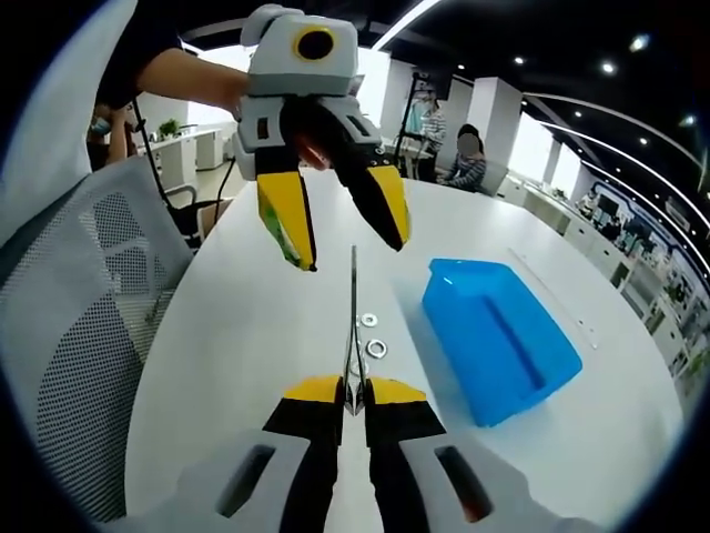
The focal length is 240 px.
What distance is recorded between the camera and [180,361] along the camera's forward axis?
0.143 meters

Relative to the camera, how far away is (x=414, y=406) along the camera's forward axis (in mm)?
75

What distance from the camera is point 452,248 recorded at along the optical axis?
1.250 feet

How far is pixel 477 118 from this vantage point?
3227mm

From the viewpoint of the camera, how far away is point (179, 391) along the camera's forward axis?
0.123 meters

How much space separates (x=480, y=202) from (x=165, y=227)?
873 millimetres

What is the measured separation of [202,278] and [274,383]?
0.156 meters

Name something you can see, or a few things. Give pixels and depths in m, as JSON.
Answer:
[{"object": "washers", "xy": [377, 349], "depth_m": 0.196}]

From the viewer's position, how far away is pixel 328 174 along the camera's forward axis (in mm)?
647

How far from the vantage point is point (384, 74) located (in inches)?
125.01

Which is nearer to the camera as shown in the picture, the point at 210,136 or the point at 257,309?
the point at 257,309

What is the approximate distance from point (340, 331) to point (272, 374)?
0.073 m

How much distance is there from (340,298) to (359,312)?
27 millimetres

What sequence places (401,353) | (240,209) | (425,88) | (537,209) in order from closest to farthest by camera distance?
1. (401,353)
2. (240,209)
3. (425,88)
4. (537,209)

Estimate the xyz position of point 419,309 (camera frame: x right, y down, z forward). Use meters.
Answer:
(0.069, 0.041, 0.246)

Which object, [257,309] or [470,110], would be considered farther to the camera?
[470,110]

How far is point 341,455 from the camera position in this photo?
0.117 m

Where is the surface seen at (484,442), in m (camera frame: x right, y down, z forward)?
(0.101, 0.134, 0.127)
